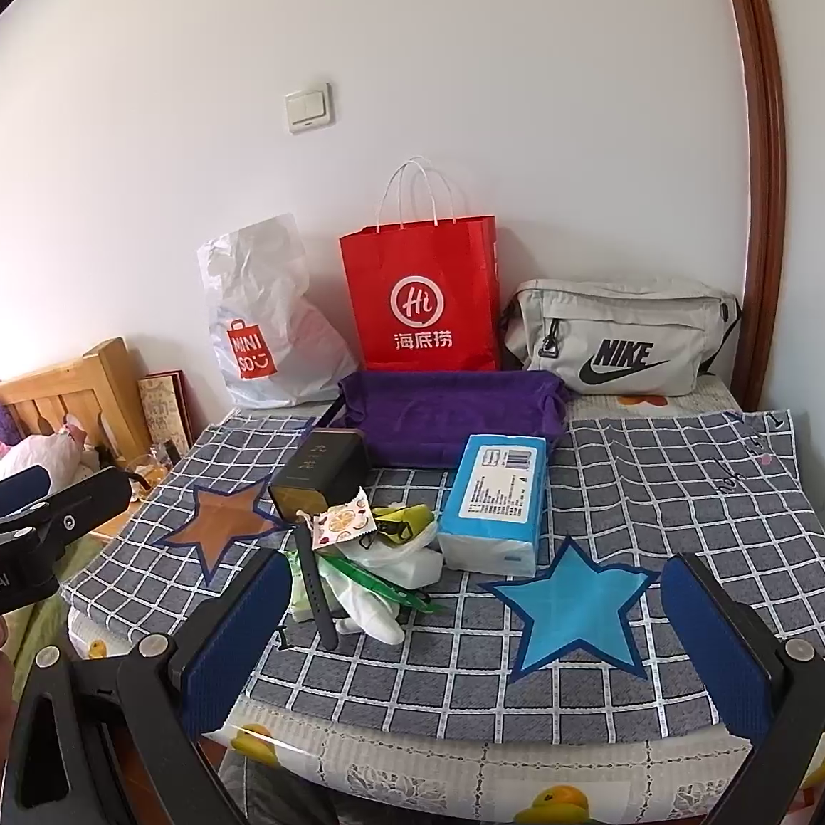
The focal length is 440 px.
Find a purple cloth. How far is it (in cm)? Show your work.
Location: (414, 416)
Edges: (341, 419), (564, 419)
Span in pixels = 564 - 341 = 223 px
Actual span ≈ 33.4 cm
Depth = focal length · actual span / span in pixels = 440 · 33.4 / 223 = 65.9 cm
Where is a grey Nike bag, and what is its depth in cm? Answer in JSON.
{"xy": [631, 339], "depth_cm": 64.2}
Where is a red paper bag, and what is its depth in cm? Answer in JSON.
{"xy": [422, 282], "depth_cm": 65.1}
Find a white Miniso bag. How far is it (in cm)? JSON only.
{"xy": [280, 352], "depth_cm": 64.7}
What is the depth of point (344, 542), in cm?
39.0
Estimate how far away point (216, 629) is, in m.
0.071
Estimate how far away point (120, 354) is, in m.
0.848
